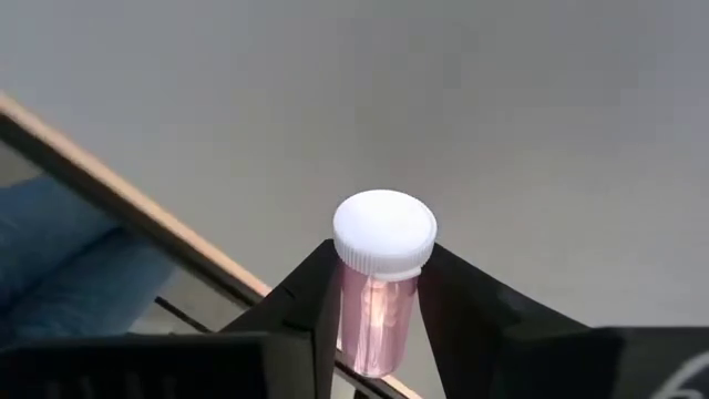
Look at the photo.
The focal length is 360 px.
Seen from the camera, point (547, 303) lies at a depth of 14.0 centimeters.
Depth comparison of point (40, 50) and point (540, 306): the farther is point (40, 50).
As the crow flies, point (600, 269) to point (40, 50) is 22.2 centimeters.
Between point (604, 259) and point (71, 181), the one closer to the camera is point (604, 259).
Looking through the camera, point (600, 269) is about 12.5 centimeters away.
